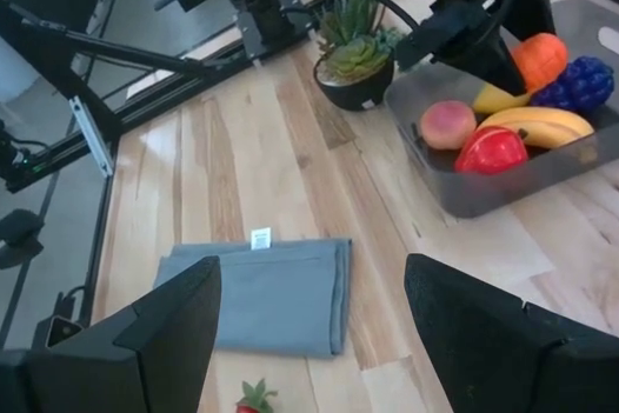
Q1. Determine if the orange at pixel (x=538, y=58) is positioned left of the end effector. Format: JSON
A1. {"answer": false}

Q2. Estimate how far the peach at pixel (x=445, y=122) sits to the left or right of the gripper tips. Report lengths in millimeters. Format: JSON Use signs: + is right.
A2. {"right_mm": 154}

